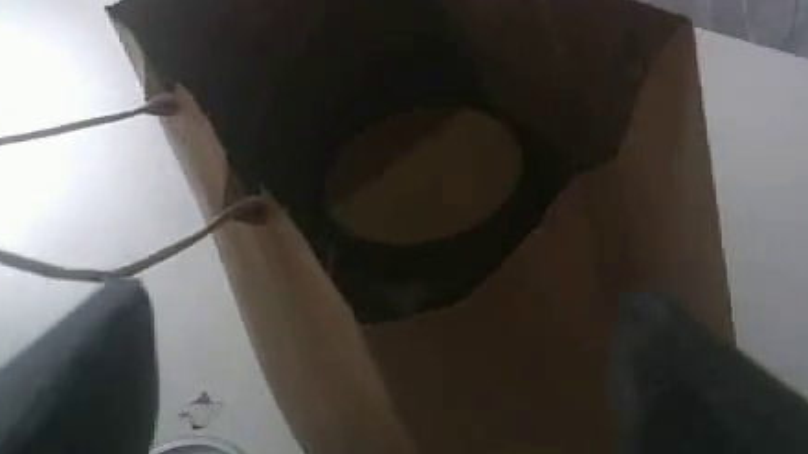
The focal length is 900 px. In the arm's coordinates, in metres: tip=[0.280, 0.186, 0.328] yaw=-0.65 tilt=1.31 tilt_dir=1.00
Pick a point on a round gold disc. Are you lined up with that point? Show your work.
Round gold disc: at (419, 173)
Going straight down, the gripper lands: below the picture
Error right in the picture: about -0.023 m
Error up in the picture: about 0.238 m
Picture right, in the arm's axes = (cos(yaw), sin(yaw)) = (cos(-0.65), sin(-0.65)) = (0.796, -0.605)
Picture up, in the arm's axes = (-sin(yaw), cos(yaw)) = (0.605, 0.796)
Move = error right * picture right + error up * picture up = -0.023 * (0.796, -0.605) + 0.238 * (0.605, 0.796) = (0.126, 0.203) m
Target = tip + move = (0.280, 0.186) + (0.126, 0.203) = (0.406, 0.389) m
Distance to move = sqrt(0.126^2 + 0.203^2) = 0.239 m
Lined up (within 0.02 m)? 0.239 >= 0.02, so no
